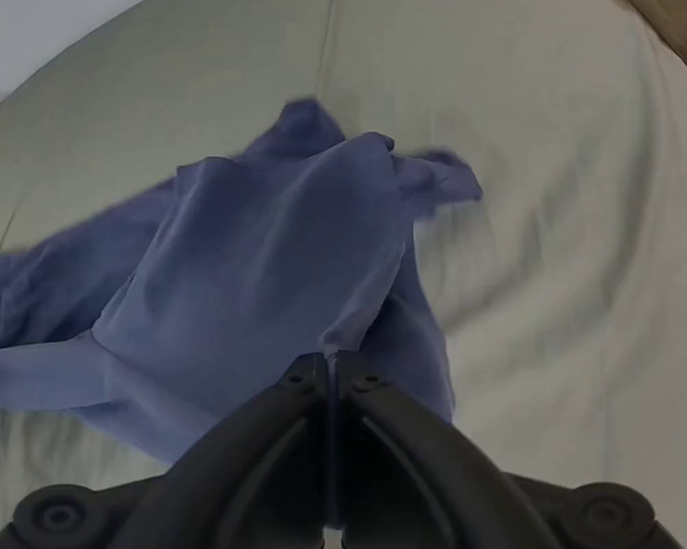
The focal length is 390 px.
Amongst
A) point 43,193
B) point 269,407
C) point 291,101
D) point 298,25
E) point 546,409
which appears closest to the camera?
point 269,407

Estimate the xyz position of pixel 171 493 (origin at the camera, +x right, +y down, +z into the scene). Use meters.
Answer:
(-0.028, 0.038, 0.056)

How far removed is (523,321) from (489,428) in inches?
2.69

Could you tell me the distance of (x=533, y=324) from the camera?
0.740ft

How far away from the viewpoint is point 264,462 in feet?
0.230

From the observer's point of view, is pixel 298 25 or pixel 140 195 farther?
pixel 298 25

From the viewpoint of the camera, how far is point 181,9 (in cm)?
50.4

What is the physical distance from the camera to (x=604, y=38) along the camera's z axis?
268 mm

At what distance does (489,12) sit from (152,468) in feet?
1.692

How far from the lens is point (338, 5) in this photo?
380 millimetres

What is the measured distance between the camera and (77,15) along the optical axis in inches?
23.16

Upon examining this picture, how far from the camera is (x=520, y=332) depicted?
22.7 cm

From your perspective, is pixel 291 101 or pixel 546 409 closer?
pixel 546 409

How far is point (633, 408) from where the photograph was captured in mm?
191

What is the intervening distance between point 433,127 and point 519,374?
195 mm

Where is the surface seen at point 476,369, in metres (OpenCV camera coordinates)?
(0.081, 0.060, 0.229)

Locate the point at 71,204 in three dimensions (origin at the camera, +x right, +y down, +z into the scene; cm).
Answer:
(-33.8, -7.3, 40.2)

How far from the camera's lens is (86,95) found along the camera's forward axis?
1.629ft

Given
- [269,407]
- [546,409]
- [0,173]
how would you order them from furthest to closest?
[0,173] > [546,409] > [269,407]

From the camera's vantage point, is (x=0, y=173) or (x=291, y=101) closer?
(x=291, y=101)

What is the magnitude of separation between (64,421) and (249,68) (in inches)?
16.58

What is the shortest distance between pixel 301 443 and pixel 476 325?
18.0 cm

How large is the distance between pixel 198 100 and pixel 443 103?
10.76 inches
